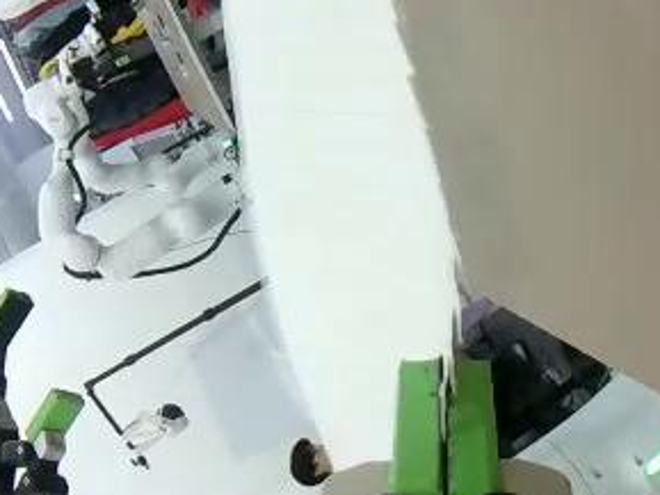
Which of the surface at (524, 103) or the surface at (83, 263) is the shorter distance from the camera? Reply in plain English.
The surface at (524, 103), it seems.

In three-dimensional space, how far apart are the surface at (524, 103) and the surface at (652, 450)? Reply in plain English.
About 45.8 cm.

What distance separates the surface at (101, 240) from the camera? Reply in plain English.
248.6 cm or so.

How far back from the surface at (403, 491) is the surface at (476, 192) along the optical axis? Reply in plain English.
It's 52.6 cm farther away.

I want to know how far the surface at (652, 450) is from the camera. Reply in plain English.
Roughly 76.9 cm from the viewpoint.

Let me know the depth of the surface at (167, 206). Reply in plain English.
255.6 cm or so.

